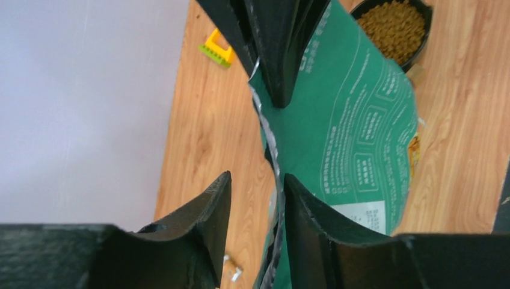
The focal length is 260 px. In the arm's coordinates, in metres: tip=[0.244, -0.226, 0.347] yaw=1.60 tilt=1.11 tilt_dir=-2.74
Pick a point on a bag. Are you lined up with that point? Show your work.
Bag: pixel (342, 135)
Where the gripper would land if it went straight down: (378, 174)
Error right in the picture ≈ 0.031 m (as if seen from straight overhead; perspective puts the point's pixel left of the landing spot)
Error up in the picture ≈ 0.029 m
Picture right, in the arm's axes = (cos(yaw), sin(yaw)) = (cos(1.60), sin(1.60)) = (-0.029, 1.000)
Picture up, in the arm's axes = (-sin(yaw), cos(yaw)) = (-1.000, -0.029)
Move = error right × picture right + error up × picture up = 0.031 × (-0.029, 1.000) + 0.029 × (-1.000, -0.029) = (-0.030, 0.030) m
Goal = tip + move = (0.244, -0.226) + (-0.030, 0.030) = (0.214, -0.196) m
Distance to move = √((-0.030)² + 0.030²) = 0.042 m
Lined up (within 0.02 m)? 0.042 ≥ 0.02, so no
